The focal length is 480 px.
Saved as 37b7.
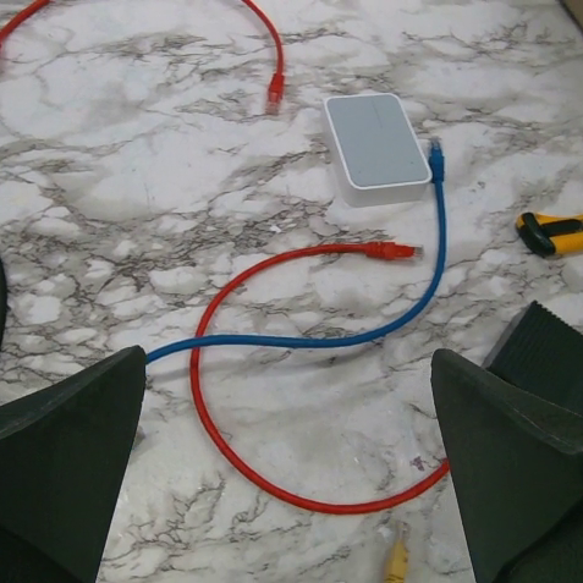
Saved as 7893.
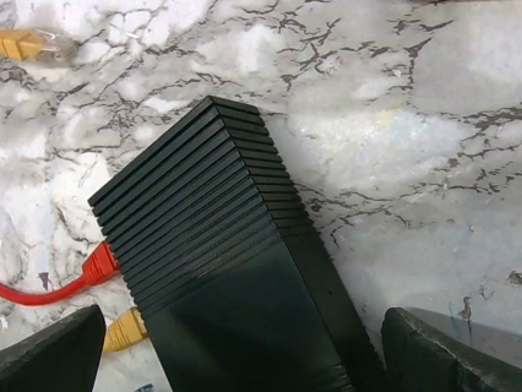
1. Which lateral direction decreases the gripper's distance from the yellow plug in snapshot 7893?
left
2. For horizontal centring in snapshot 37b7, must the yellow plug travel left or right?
left
